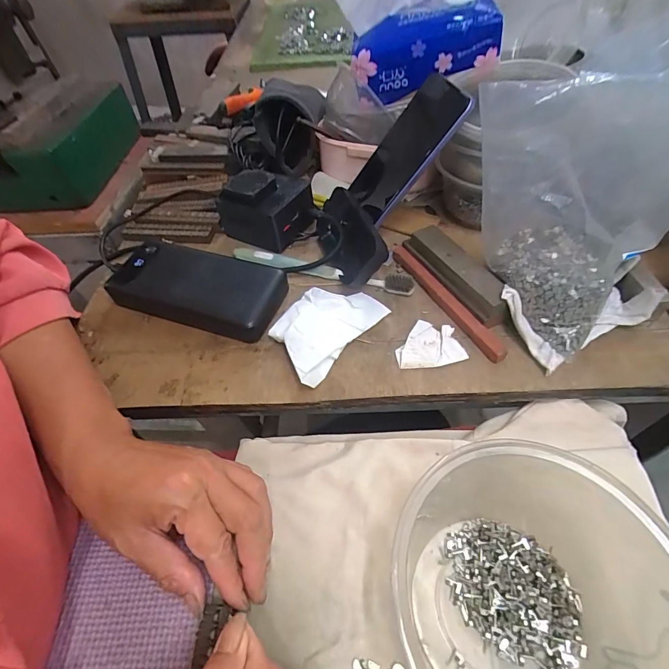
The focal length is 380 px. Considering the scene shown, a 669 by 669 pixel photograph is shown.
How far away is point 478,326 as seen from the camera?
0.309 metres

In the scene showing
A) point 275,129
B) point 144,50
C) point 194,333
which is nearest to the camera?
point 194,333

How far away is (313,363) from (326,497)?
0.095m

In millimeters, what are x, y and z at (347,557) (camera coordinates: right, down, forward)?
(8, 142, 242)

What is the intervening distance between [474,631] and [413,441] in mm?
114

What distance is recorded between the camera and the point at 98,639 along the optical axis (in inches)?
8.86

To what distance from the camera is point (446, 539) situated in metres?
0.253

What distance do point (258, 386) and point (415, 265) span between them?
182 mm

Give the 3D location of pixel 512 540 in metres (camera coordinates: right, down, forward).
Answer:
(0.116, 0.134, 0.248)

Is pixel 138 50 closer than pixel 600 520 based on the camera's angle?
No

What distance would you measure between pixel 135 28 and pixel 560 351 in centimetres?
187.9

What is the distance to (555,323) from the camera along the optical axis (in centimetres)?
29.4

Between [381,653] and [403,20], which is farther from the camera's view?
[403,20]

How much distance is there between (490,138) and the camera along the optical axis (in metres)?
0.308

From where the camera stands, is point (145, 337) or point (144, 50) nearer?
point (145, 337)

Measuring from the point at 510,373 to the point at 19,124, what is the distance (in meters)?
0.633

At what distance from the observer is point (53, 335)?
0.275 metres

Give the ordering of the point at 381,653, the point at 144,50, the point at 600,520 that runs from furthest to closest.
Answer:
the point at 144,50, the point at 600,520, the point at 381,653

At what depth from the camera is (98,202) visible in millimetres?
533

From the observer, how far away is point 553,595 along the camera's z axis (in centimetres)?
23.0

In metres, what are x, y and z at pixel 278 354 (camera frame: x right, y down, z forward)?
(-0.047, 0.016, 0.317)

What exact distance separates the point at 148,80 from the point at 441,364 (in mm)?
2283

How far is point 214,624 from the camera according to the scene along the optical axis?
0.714ft
